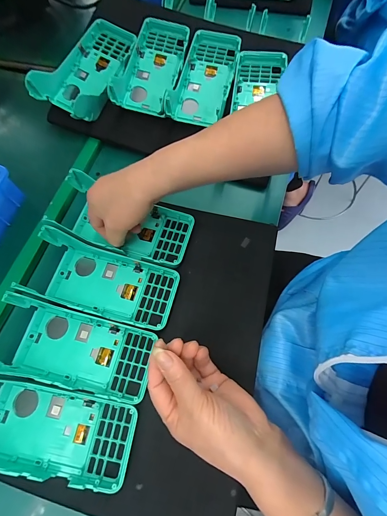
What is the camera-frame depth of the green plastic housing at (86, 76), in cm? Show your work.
Edges: (101, 19), (57, 107)
Physical span parallel to the image plane ~ 15.0 cm
Apparent span = sqrt((101 - 57)**2 + (107 - 19)**2) = 98 px
Focal length ~ 280 px
Distance = focal length * physical span / apparent span = 280 * 15.0 / 98 = 42.9 cm
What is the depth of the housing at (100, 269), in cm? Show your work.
Edges: (39, 235), (177, 290)
Physical span parallel to the image plane ~ 17.3 cm
Apparent span = sqrt((177 - 39)**2 + (290 - 235)**2) = 149 px
Distance = focal length * physical span / apparent span = 280 * 17.3 / 149 = 32.5 cm
